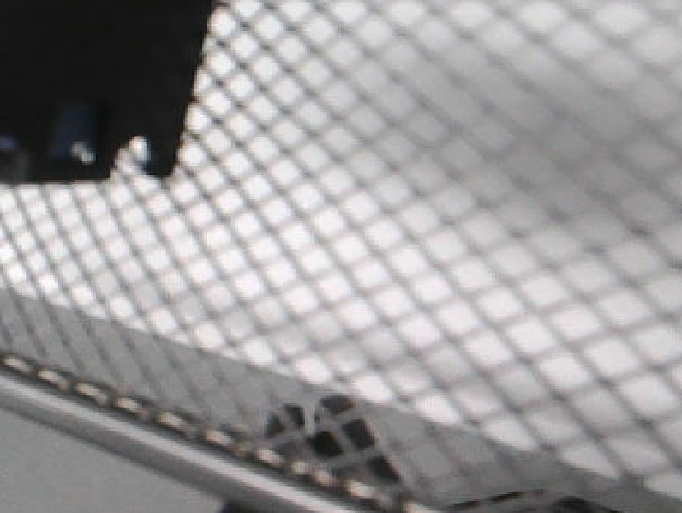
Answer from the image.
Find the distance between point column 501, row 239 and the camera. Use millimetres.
173 millimetres
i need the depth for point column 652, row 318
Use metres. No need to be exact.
0.16 metres
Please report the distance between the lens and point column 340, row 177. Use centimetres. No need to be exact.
19 centimetres
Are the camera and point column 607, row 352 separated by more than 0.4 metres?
nope
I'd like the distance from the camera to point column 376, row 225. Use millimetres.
188 millimetres
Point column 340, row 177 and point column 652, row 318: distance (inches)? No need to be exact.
3 inches
